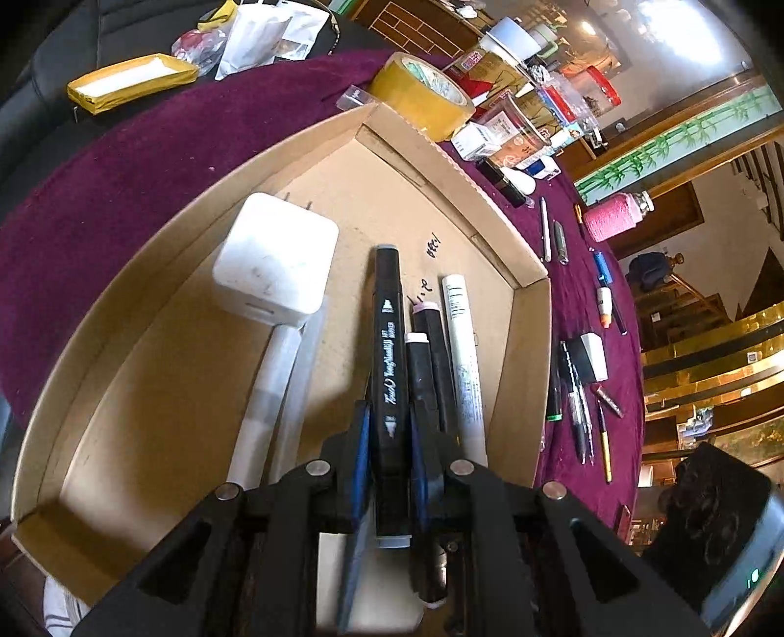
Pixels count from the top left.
- If the white charger block at (270, 270) were slid straight toward the yellow tape roll, would it move right or left across the image?
- right
- When pixel columns are numbered from the left, which object has the smaller column index, the white charger block at (270, 270) or the yellow tape roll?
- the white charger block
- When painting this scene from back to front, would the white charger block at (270, 270) be painted after the yellow tape roll?
- yes
- Consider two claims. First: the white charger block at (270, 270) is farther from the lens than the yellow tape roll. Second: the yellow tape roll is farther from the lens than the white charger block at (270, 270). Which one is wrong, the first claim or the second claim?
- the first claim
- If pixel rows were numbered from the bottom of the photo upward, which of the yellow tape roll or the white charger block at (270, 270) would sit on a lower-numbered row?
- the white charger block
